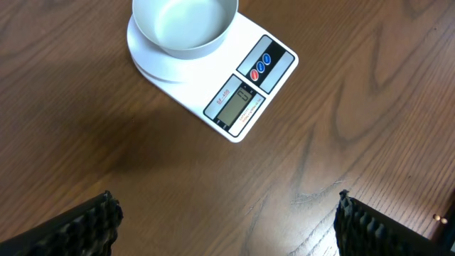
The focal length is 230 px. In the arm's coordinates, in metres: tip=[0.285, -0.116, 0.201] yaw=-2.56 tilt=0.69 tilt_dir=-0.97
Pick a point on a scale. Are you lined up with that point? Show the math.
Scale: at (225, 84)
Spot straight below the gripper: (230, 191)
Error right in the picture ≈ -0.008 m
Error up in the picture ≈ 0.135 m
Picture right, in the arm's axes = (cos(yaw), sin(yaw)) = (cos(-2.56), sin(-2.56)) = (-0.836, -0.549)
Picture up, in the arm's axes = (-sin(yaw), cos(yaw)) = (0.549, -0.836)
Move = error right · picture right + error up · picture up = -0.008 · (-0.836, -0.549) + 0.135 · (0.549, -0.836) = (0.081, -0.108) m
New position = tip + move = (0.285, -0.116) + (0.081, -0.108) = (0.366, -0.224) m
Length of the move = √(0.081² + (-0.108)²) = 0.135 m
Lined up (within 0.02 m)? 0.135 ≥ 0.02, so no
